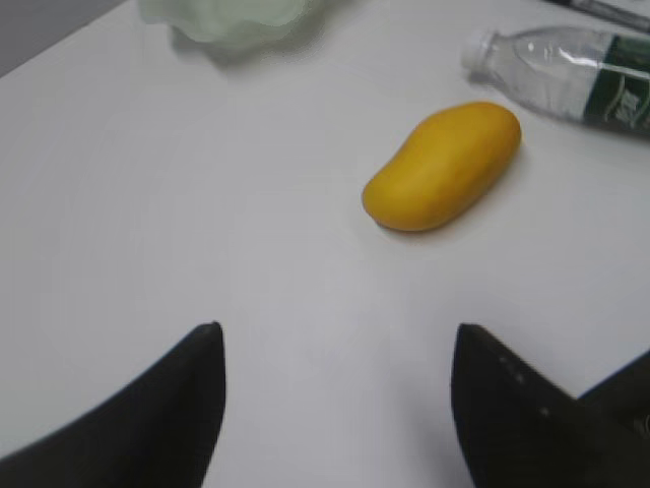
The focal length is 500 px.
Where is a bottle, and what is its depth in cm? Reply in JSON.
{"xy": [579, 75], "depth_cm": 33.7}
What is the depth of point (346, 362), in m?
0.34
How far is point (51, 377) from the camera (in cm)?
39.4
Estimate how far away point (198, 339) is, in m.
0.11
